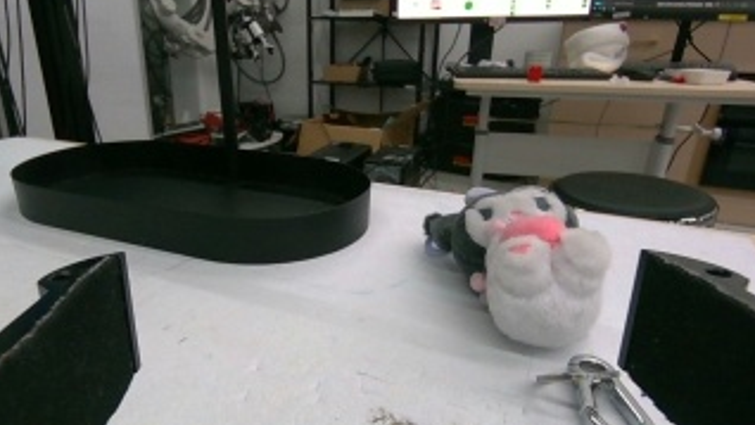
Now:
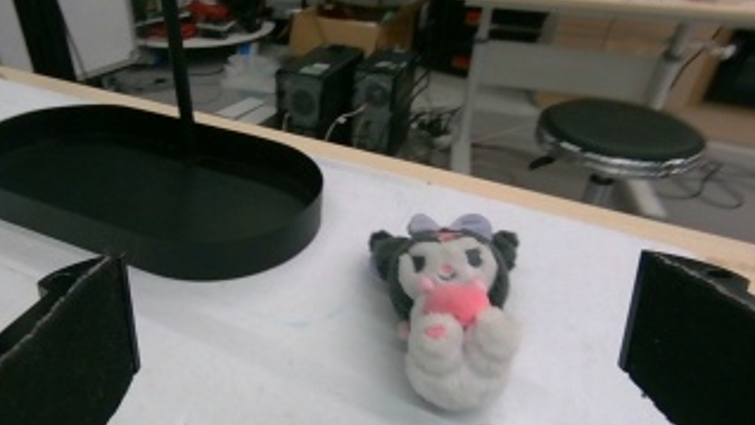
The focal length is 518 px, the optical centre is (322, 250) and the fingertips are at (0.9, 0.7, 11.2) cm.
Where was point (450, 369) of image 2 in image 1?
[541, 287]
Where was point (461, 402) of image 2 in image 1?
[556, 325]
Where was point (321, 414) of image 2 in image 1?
[403, 357]
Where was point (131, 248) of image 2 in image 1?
[183, 238]
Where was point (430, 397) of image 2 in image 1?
[519, 330]
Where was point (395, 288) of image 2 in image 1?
[462, 246]
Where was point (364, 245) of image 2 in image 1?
[417, 233]
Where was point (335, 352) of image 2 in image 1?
[406, 312]
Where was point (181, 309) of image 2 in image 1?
[239, 284]
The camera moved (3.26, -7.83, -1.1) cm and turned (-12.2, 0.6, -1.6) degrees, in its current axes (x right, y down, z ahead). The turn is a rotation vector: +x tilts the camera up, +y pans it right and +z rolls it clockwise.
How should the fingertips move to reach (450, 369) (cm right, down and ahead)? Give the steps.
In image 1: (541, 287)
Lens distortion: small
Without the rotation = (541, 287) rotated by (12.2, -0.6, 1.6) degrees = (536, 182)
Shift in y = 182 - 369 = -187 px
Pixels from centre = 182 - 250 = -68 px
Depth = (focal length * move down - pixels from centre * move ahead) / shift = (518 * (-7.83) - (-68) * (-1.1)) / (-187) = (-4055.94 - 74.8) / (-187) = -4130.74 / (-187) = 22.1 cm
Right of the camera = (x - centre x) * depth / focal length = (450 - 322) * 22.1 / 518 = 5.5 cm
Down from the camera = (y - centre y) * depth / focal length = (369 - 250) * 22.1 / 518 = 5.1 cm
Offset = (right, down, depth) - fingertips = (5.5, 5.1, 22.1) - (0.9, 0.7, 11.2) = (4.6, 4.4, 10.9) cm
Would closing now pinch that exact spot? no
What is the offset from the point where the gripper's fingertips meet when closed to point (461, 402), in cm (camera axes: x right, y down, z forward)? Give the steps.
In image 1: (556, 325)
Lens distortion: small
Without the rotation = (556, 325) rotated by (12.2, -0.6, 1.6) degrees = (547, 220)
Shift in y = 220 - 402 = -182 px
Pixels from centre = 220 - 250 = -30 px
Depth = (focal length * move down - pixels from centre * move ahead) / shift = (518 * (-7.83) - (-30) * (-1.1)) / (-182) = (-4055.94 - 33) / (-182) = -4088.94 / (-182) = 22.5 cm
Right of the camera = (x - centre x) * depth / focal length = (461 - 322) * 22.5 / 518 = 6.0 cm
Down from the camera = (y - centre y) * depth / focal length = (402 - 250) * 22.5 / 518 = 6.6 cm
Offset = (right, down, depth) - fingertips = (6.0, 6.6, 22.5) - (0.9, 0.7, 11.2) = (5.1, 5.9, 11.3) cm
Would closing now pinch that exact spot? no
